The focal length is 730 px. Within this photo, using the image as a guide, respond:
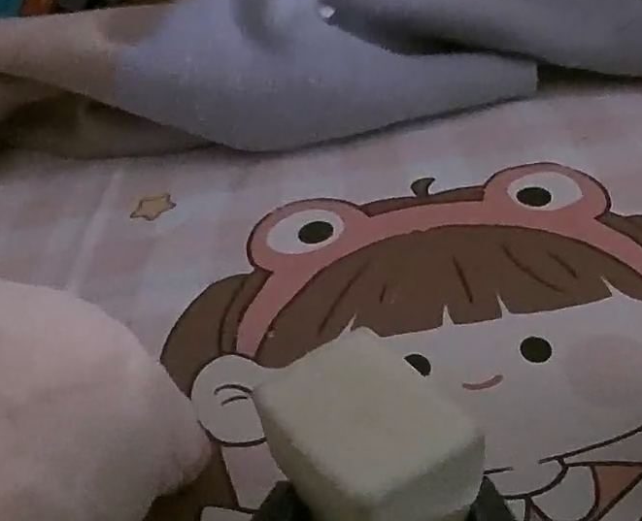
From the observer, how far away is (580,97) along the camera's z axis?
350mm

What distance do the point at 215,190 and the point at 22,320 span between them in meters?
0.182

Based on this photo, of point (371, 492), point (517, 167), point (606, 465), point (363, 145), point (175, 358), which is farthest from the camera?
point (363, 145)

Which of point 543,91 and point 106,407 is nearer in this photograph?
point 106,407

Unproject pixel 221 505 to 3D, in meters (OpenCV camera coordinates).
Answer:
(-0.027, 0.065, 0.185)

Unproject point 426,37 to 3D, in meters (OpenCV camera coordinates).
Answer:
(0.051, -0.112, 0.348)

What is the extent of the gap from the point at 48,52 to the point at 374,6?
16.2cm

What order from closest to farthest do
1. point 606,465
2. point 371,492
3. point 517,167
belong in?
point 371,492 < point 606,465 < point 517,167

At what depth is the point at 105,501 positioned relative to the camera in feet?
0.472

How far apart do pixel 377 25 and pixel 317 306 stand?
0.539 feet

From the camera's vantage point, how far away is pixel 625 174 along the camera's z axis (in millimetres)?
287

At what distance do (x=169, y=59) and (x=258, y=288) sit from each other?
0.124 meters

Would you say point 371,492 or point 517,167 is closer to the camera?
point 371,492

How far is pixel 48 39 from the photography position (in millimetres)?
335

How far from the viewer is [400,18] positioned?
0.343 m

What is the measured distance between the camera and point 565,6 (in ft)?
1.141

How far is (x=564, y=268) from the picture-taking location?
0.798ft

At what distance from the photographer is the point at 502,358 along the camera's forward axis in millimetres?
214

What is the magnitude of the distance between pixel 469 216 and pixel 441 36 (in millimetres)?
118

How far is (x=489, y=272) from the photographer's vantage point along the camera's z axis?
0.814 feet

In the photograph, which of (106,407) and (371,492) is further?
(106,407)

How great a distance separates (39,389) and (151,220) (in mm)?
179

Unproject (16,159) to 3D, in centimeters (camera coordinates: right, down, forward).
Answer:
(-17.6, -6.0, 38.9)
